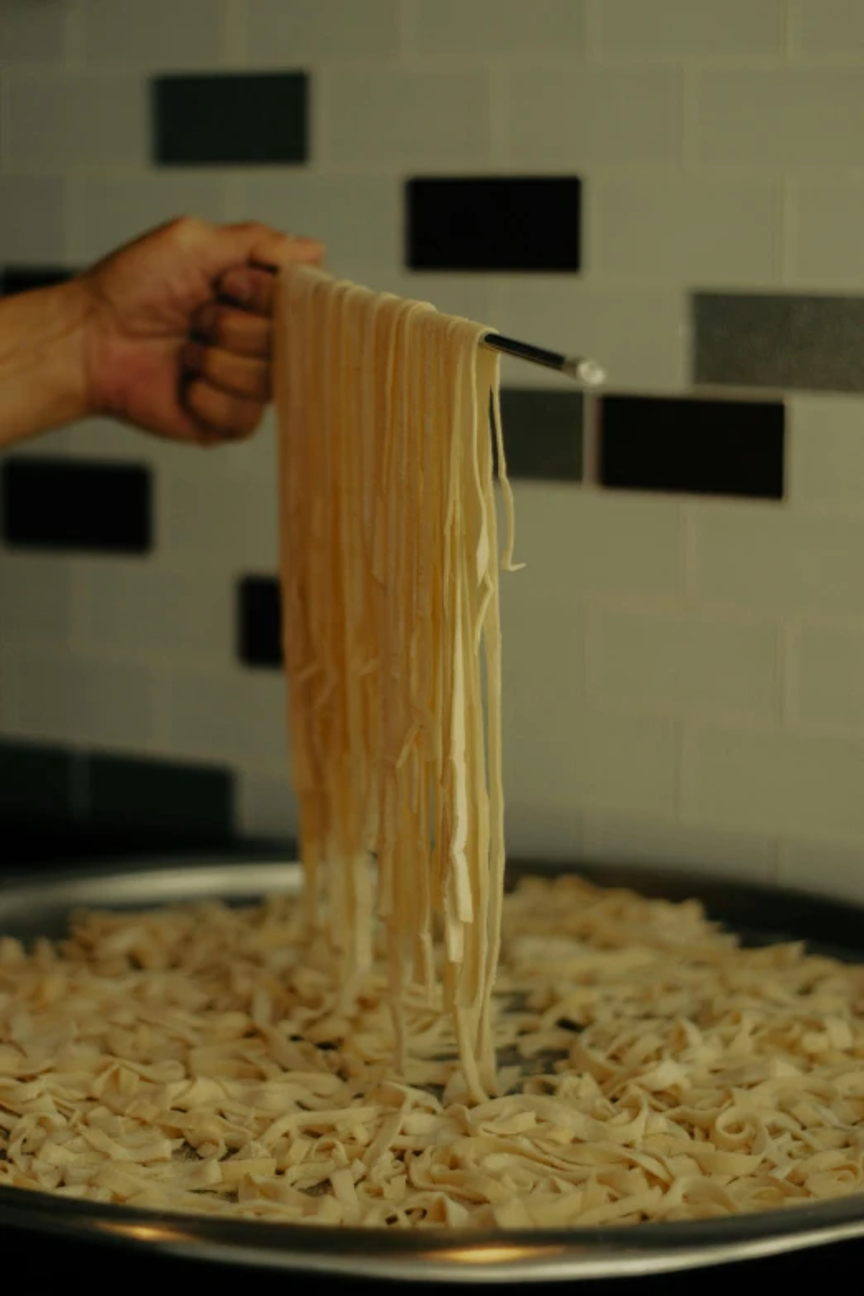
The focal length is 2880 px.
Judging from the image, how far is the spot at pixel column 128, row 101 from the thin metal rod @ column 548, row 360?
approx. 3 feet
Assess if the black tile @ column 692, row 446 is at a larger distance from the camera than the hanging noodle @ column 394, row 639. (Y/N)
Y
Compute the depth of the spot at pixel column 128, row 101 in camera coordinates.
approx. 7 feet
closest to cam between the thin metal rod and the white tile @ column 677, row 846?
the thin metal rod
